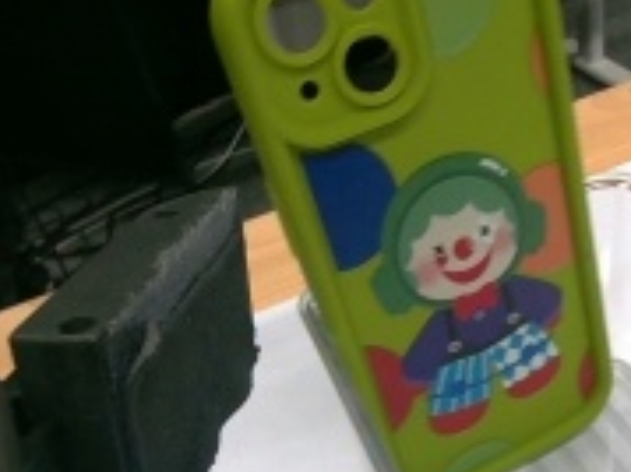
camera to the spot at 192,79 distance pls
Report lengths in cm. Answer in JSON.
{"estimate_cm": 167.4}

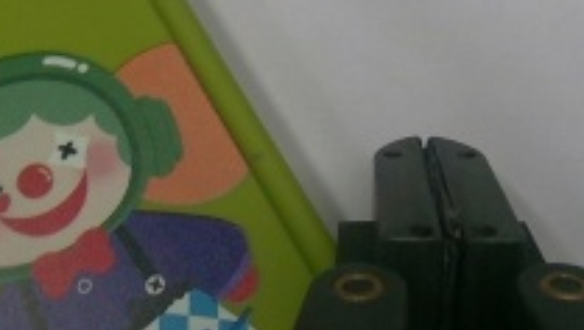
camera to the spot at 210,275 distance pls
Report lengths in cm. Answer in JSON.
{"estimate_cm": 10.9}

